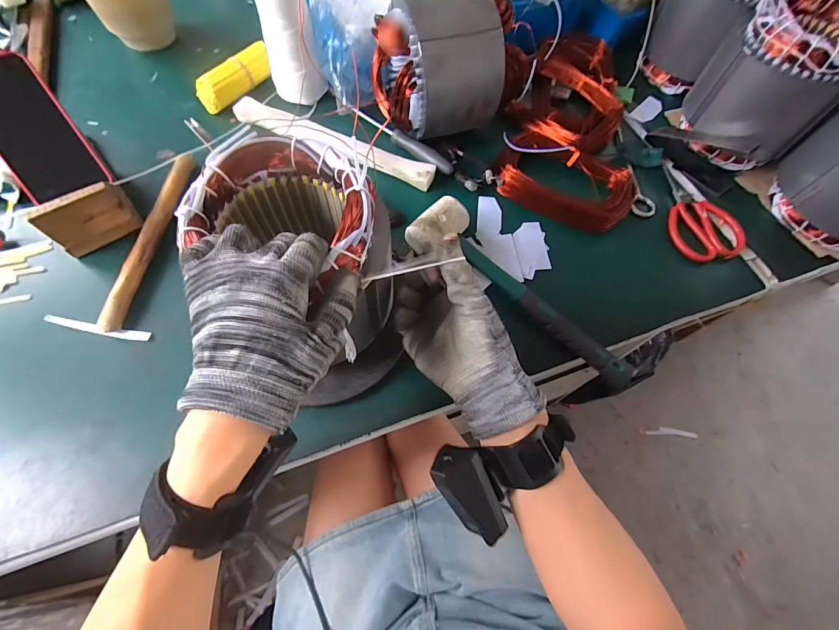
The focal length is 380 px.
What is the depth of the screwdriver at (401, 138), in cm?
53.0
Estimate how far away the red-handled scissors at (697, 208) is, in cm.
50.2
